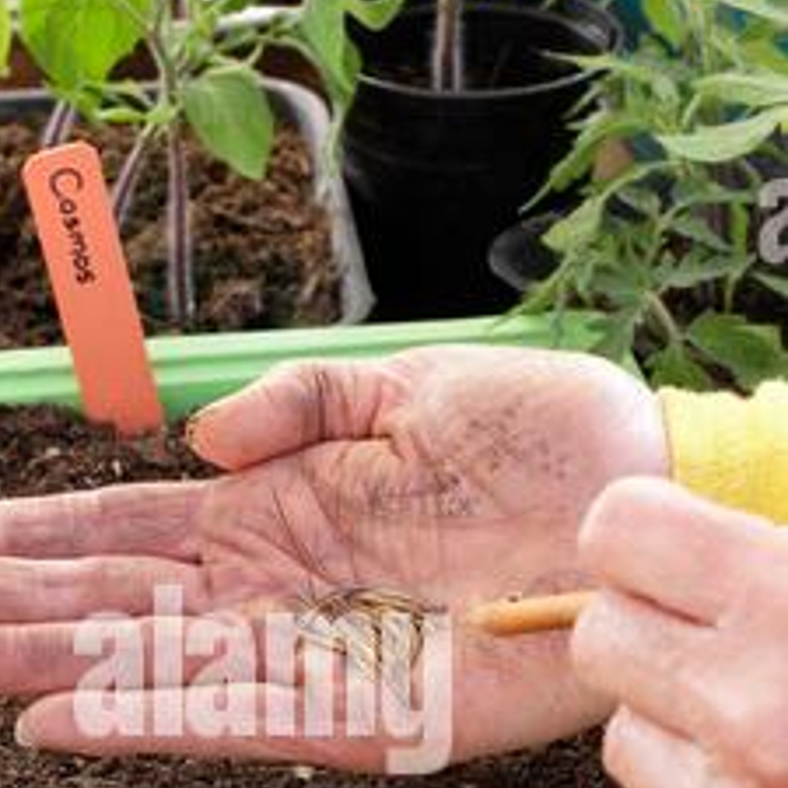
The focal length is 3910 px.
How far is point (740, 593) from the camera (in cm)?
83.6
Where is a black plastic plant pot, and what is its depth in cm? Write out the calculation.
Location: (460, 145)
Opposite edges: (379, 316), (530, 1)
Size in the image = √((530 - 379)² + (316 - 1)²) = 349 px
True size ≈ 11.1 cm
Depth = focal length · true size / size in the image = 3910 · 11.1 / 349 = 124.4 cm
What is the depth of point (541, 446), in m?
1.035
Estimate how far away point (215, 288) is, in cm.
121.3
